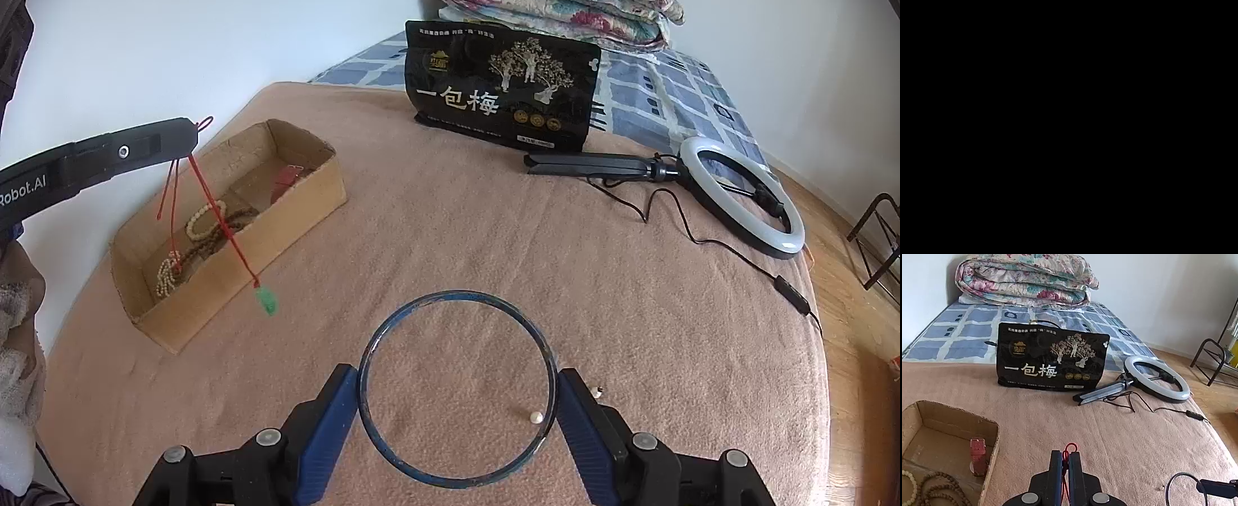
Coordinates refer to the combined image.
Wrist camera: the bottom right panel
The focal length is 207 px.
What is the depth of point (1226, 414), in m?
1.310
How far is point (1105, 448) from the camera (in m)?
0.393
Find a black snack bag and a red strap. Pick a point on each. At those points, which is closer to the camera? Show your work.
Black snack bag: pixel (1053, 361), depth ≈ 43.9 cm
Red strap: pixel (977, 453), depth ≈ 25.5 cm
Depths: 25.5 < 43.9
Answer: red strap
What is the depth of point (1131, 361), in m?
0.672
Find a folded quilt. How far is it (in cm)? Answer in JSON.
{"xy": [1026, 277], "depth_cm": 88.9}
